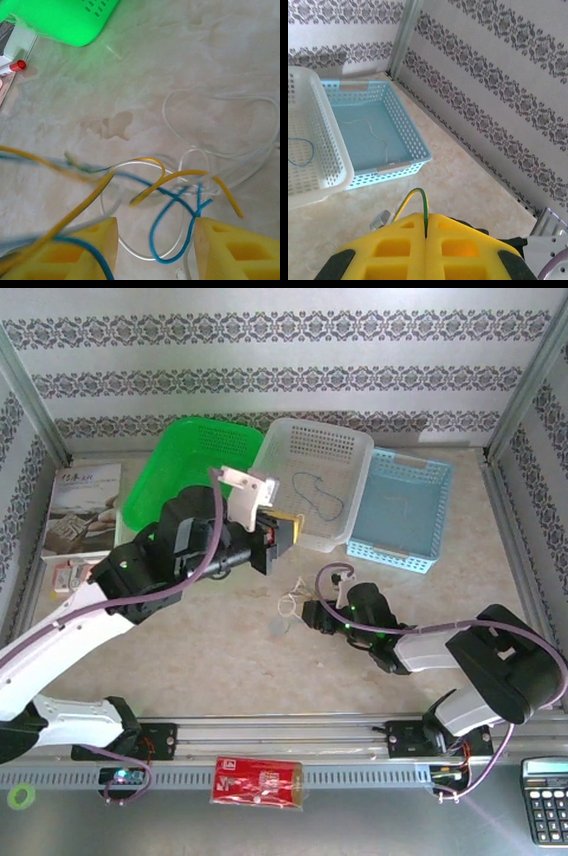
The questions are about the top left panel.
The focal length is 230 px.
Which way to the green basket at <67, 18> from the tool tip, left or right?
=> Left.
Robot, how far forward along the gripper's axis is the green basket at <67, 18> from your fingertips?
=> 21.3 cm.
